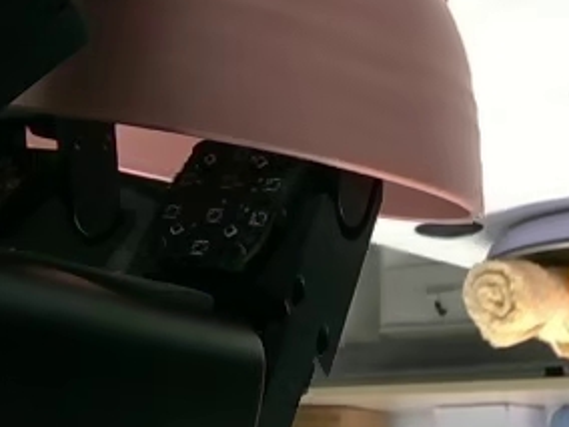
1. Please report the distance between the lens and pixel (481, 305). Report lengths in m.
0.596 m
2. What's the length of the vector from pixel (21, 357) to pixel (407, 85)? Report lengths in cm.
8.7 cm
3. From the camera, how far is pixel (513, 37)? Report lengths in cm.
35.4 cm
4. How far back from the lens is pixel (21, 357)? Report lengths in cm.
7.5 cm
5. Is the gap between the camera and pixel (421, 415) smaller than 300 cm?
yes
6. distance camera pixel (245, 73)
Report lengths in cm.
12.4 cm
